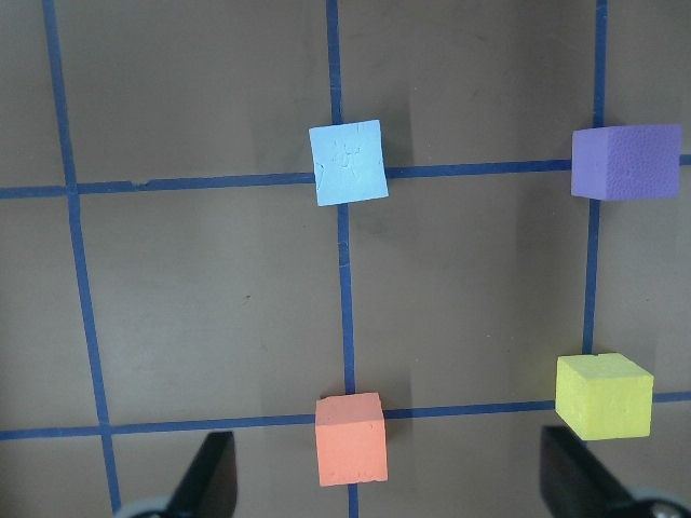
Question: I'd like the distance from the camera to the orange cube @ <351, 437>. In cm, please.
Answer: 44.4 centimeters.

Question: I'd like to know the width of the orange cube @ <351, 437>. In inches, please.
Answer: Maybe 2.5 inches.

